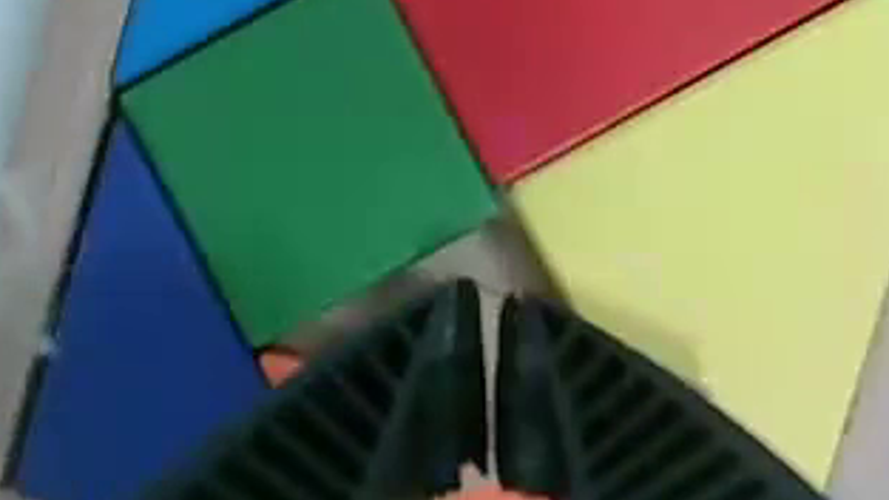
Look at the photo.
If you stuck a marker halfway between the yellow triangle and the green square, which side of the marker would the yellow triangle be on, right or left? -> Right.
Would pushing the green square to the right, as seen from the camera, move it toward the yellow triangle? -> Yes.
